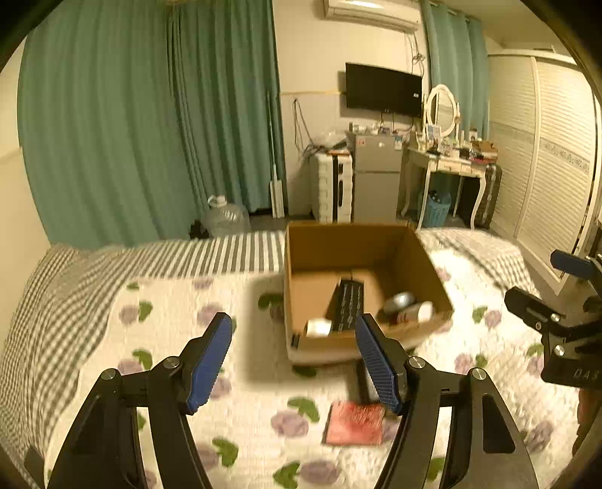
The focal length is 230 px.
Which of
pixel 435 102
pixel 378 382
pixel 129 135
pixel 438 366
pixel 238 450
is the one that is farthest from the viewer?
pixel 435 102

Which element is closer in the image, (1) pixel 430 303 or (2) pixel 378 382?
(2) pixel 378 382

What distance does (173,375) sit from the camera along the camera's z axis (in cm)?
6.6

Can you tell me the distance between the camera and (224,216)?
154.0 cm

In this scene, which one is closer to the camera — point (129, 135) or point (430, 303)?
point (430, 303)

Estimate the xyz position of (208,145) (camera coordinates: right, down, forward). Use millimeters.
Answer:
(-783, -1052, 1890)

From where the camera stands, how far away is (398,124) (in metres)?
1.730

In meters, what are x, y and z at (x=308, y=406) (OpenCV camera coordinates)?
(0.022, 0.203, 0.267)

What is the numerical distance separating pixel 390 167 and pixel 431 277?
1628 mm

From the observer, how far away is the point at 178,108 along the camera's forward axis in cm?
160.2

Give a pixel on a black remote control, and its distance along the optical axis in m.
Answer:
[348, 304], 0.355 m

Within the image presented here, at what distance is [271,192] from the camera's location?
2168 millimetres

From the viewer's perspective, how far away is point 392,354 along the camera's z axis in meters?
0.079

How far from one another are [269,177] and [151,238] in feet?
4.032

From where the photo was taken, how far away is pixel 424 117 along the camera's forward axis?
1.582 meters

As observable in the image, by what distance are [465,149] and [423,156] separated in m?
0.564

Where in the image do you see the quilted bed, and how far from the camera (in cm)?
[181,301], 37.9 cm

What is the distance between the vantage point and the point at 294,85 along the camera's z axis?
1605 millimetres

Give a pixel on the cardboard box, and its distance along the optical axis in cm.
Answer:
(361, 240), 39.1 cm

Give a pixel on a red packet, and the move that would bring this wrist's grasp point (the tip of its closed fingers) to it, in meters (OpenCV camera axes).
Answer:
(356, 423), offset (0.084, 0.183, 0.107)

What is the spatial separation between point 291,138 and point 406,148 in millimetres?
1080
